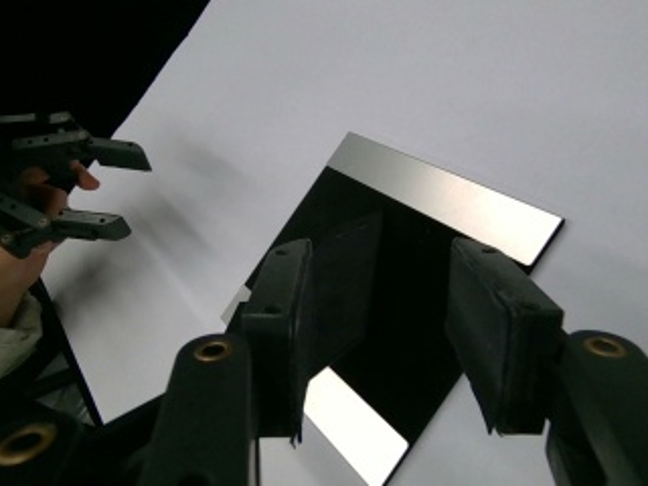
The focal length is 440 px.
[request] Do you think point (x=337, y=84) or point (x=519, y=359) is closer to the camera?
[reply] point (x=519, y=359)
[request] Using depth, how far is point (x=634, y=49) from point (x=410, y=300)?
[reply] 17.6cm
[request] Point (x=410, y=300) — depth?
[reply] 23.3cm
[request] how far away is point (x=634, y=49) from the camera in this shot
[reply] 22.0cm
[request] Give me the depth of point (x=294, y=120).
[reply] 35.3cm
